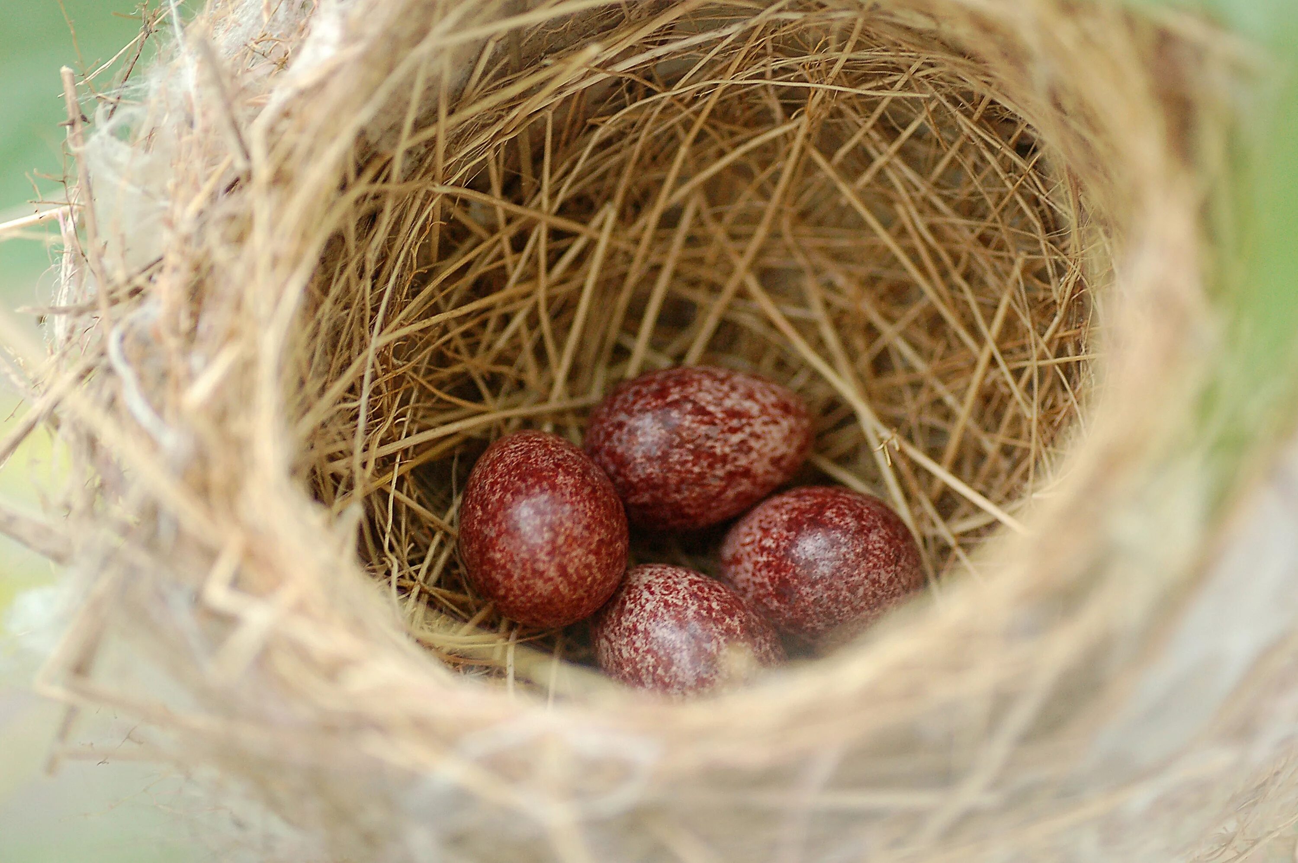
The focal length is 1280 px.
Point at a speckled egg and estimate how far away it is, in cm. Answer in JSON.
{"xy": [697, 444], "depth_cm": 8.9}
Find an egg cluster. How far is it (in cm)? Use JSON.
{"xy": [682, 487], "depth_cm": 9.0}
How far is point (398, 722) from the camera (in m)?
0.060
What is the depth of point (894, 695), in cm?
5.9
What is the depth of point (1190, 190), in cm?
6.0
